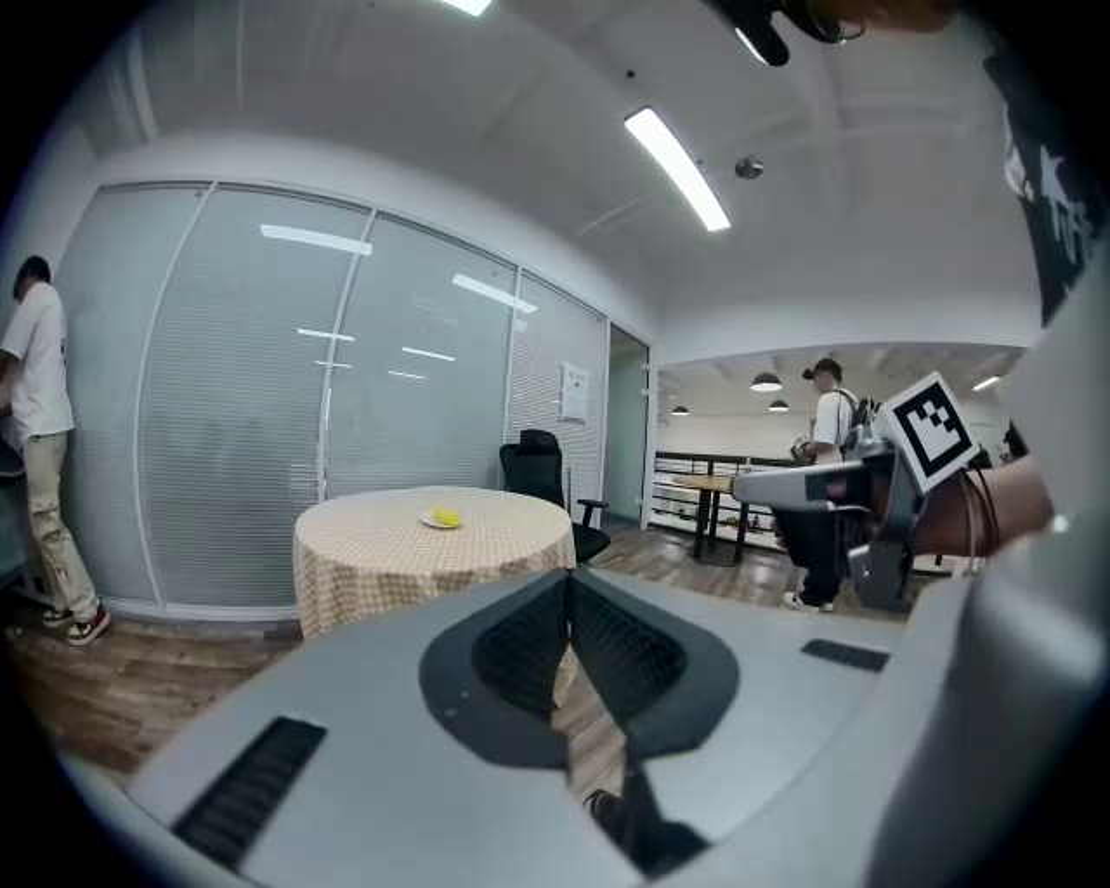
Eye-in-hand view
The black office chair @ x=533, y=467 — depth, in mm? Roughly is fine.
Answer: 1747mm.
